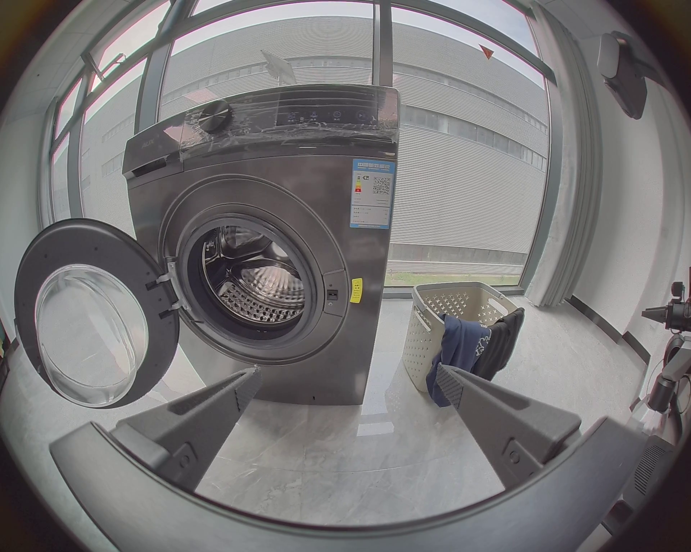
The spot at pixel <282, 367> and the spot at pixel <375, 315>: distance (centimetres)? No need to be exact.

It's about 29 cm.

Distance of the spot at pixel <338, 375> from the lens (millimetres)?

Looks like 476 mm.

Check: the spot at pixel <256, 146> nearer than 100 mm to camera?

No

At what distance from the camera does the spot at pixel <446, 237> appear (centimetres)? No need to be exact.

Close to 115 cm.

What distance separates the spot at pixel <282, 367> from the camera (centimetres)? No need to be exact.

It's about 46 cm away.

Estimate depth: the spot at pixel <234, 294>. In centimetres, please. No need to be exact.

Roughly 50 cm from the viewpoint.

